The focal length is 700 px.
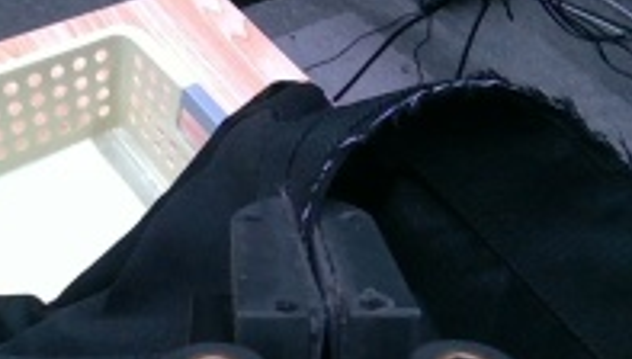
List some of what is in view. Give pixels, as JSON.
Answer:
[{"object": "black cloth", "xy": [518, 219]}]

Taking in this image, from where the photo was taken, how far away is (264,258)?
0.089 metres

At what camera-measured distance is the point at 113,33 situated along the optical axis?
1.372 feet

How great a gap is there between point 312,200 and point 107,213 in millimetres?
356

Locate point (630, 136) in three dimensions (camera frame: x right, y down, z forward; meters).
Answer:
(0.699, -0.095, 1.665)

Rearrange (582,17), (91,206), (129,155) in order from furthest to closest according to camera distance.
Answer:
1. (582,17)
2. (129,155)
3. (91,206)

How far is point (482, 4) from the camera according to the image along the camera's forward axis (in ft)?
6.108

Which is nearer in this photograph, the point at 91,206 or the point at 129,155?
the point at 91,206

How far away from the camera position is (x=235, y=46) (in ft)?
1.841

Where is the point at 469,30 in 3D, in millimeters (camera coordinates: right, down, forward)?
(372, -367, 1792)

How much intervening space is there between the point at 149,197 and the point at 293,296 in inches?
15.03

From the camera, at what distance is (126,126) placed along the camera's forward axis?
465 millimetres

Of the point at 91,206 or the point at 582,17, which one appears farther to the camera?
the point at 582,17

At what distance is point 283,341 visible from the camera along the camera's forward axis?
77 millimetres

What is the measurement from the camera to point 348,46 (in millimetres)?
1659

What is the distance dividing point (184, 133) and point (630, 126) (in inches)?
58.95

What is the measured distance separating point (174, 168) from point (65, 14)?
3.961 ft

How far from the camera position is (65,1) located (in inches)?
59.73
